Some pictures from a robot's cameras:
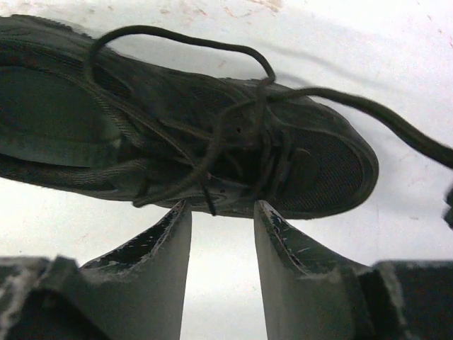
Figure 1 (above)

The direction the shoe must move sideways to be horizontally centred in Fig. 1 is right.
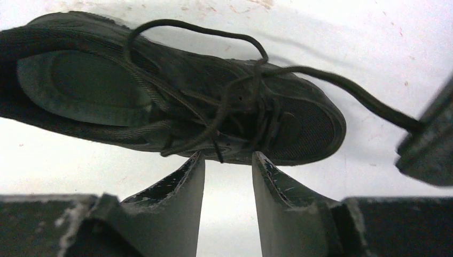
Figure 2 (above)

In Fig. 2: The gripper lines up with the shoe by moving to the left.
